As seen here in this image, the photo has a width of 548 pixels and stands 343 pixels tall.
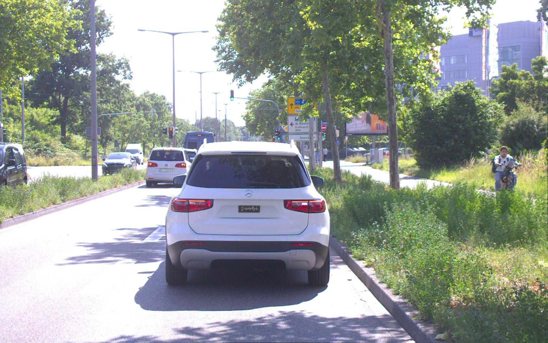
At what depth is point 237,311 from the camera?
9.54 metres

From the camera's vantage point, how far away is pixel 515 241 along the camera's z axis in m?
13.9

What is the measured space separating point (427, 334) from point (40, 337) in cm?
312

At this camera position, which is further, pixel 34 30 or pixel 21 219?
pixel 34 30

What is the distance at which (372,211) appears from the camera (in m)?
16.8

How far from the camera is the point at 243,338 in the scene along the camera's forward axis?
8.04 metres

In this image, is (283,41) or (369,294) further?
(283,41)

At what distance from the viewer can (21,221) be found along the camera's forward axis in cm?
1949

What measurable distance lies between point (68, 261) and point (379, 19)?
12304 millimetres

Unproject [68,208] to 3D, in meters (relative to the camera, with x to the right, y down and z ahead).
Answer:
(-5.05, 0.99, 24.23)

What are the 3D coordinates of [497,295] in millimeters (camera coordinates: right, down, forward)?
(2045, 1144, 8874)

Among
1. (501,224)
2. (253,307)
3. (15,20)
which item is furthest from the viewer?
(15,20)

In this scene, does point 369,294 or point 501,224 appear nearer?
point 369,294

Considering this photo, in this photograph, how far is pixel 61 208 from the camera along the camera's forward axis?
76.8 ft

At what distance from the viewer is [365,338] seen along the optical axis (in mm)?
8123

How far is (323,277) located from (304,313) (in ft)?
4.04

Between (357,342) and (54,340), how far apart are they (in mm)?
2437

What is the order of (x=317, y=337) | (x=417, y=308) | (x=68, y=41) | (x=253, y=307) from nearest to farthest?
(x=317, y=337) → (x=417, y=308) → (x=253, y=307) → (x=68, y=41)

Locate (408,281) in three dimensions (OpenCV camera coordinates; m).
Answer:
(1.40, 1.15, 10.02)

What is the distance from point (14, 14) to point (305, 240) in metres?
45.0

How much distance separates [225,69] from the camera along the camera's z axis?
66.0 metres

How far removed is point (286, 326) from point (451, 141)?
47.5 m

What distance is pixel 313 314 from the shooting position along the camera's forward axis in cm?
931
